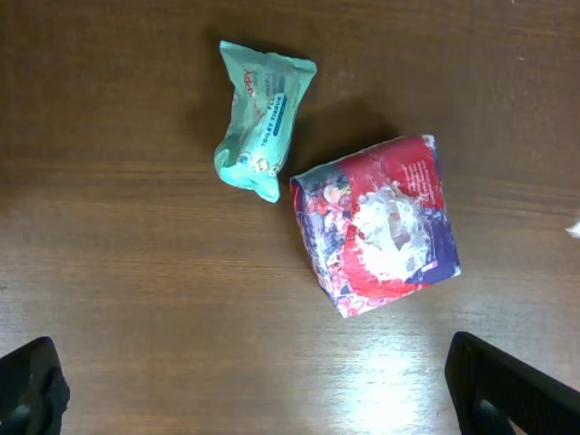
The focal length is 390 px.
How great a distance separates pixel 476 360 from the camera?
87 mm

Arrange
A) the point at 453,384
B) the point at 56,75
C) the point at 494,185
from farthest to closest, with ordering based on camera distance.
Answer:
the point at 494,185
the point at 56,75
the point at 453,384

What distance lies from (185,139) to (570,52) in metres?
0.387

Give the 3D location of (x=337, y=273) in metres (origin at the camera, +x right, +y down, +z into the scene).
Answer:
(0.040, 0.048, 0.340)

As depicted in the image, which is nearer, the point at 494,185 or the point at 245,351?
the point at 245,351

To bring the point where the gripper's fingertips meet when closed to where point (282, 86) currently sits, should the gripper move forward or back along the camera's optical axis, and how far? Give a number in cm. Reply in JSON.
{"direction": "forward", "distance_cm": 22.1}

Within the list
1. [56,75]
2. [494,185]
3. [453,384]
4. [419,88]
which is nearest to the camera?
[453,384]

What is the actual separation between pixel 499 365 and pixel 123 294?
1.122 ft

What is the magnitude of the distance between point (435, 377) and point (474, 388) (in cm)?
40.2

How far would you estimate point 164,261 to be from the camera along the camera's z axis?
0.359 metres

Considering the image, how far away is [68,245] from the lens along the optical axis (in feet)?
1.108

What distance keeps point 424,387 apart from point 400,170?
0.853 feet

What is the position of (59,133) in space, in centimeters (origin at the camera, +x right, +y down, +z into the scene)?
(-19.8, -7.3, 32.1)

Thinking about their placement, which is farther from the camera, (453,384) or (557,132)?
(557,132)

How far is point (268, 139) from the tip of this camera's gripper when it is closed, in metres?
0.238

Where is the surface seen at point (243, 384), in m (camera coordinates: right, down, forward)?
(-0.048, 0.171, 0.398)

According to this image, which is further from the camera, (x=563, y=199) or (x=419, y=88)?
(x=563, y=199)

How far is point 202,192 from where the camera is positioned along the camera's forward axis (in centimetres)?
35.6

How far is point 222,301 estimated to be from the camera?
378mm

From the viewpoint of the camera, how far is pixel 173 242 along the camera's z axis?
358 mm

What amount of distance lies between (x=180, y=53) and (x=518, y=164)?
35.1 cm

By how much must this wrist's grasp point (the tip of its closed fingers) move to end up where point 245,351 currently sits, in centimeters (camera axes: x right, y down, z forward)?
(-3.6, 10.0, 29.7)

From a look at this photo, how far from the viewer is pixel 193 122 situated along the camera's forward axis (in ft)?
1.127

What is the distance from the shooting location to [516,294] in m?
0.448

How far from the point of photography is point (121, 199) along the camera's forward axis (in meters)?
0.341

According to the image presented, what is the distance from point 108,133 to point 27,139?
0.223ft

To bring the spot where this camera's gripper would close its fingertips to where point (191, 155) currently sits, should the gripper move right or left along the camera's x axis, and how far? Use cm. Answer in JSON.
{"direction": "left", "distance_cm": 8.0}
